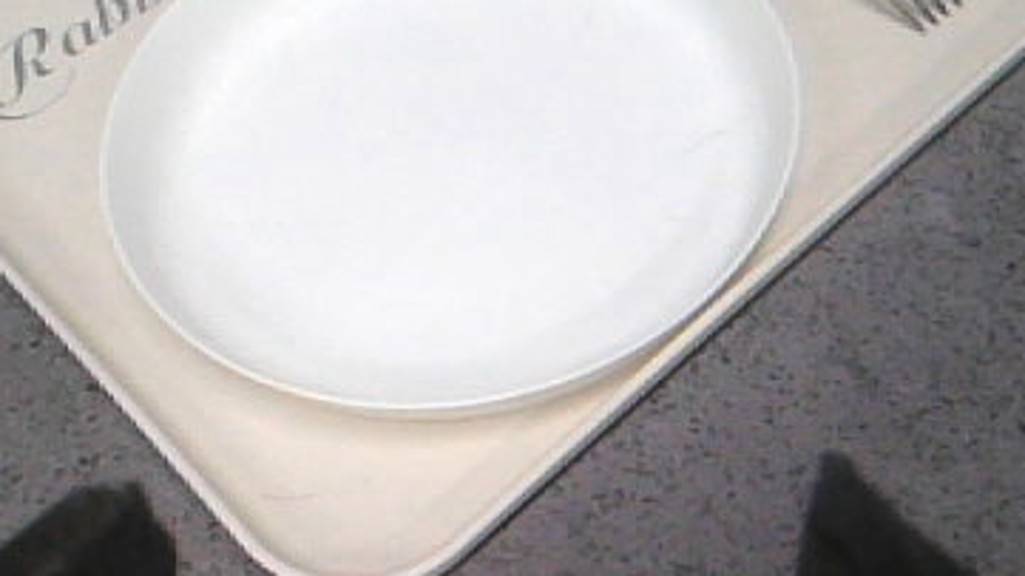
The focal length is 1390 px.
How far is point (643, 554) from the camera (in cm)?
31.1
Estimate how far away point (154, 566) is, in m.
0.113
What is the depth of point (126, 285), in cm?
36.8
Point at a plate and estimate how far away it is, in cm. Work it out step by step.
Position in the image: (450, 143)
Edges: (106, 144), (796, 144)
Apparent span = 796 - 106 = 690 px
True span ≈ 18.1 cm
Depth = focal length · true span / apparent span = 1390 · 18.1 / 690 = 36.5 cm
